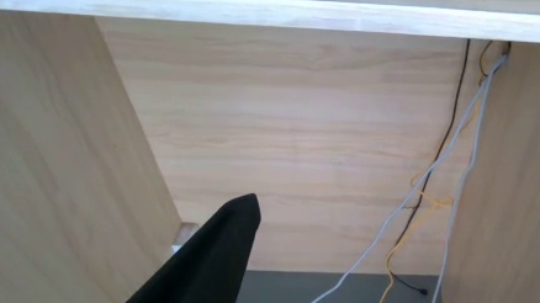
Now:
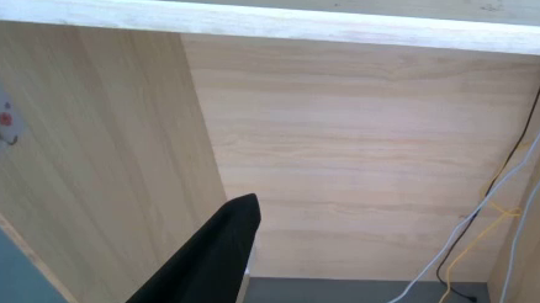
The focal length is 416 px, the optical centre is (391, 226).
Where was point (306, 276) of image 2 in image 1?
[257, 268]
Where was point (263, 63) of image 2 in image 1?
[184, 53]
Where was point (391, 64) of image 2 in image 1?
[311, 54]
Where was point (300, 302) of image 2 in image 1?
[249, 293]
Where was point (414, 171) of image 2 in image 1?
[349, 162]
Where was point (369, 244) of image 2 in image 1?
[315, 236]
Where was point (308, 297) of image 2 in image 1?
[258, 288]
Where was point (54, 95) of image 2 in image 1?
out of view
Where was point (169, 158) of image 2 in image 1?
[85, 145]
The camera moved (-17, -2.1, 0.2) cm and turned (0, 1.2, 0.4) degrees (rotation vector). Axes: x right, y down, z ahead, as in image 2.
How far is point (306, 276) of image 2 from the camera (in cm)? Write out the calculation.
Match in image 1: (257, 268)
Lens distortion: small
Corrected for the turn = (257, 268) rotated by (0, -1.2, -0.4) degrees = (248, 269)
Parallax in x = 248 - 306 = -58 px
Pixels from centre = 248 - 391 = -143 px
Depth = (focal length · move right - pixels from centre · move ahead) / parallax = (416 · (-17) - (-143) · 0.2) / (-58) = (-7072 - (-28.6)) / (-58) = -7043.4 / (-58) = 121.4 cm
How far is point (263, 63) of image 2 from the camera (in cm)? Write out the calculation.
Match in image 1: (184, 53)
Lens distortion: small
Corrected for the turn = (184, 53) rotated by (0, -1.2, -0.4) degrees = (172, 53)
Parallax in x = 172 - 263 = -91 px
Pixels from centre = 172 - 391 = -219 px
Depth = (focal length · move right - pixels from centre · move ahead) / parallax = (416 · (-17) - (-219) · 0.2) / (-91) = (-7072 - (-43.8)) / (-91) = -7028.2 / (-91) = 77.2 cm
